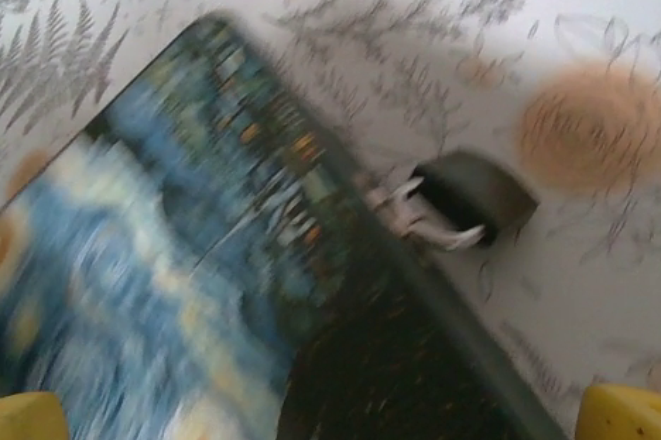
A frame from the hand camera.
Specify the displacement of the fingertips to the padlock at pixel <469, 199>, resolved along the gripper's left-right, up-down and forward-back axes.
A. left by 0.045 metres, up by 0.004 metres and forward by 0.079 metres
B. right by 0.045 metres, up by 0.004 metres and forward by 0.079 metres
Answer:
B
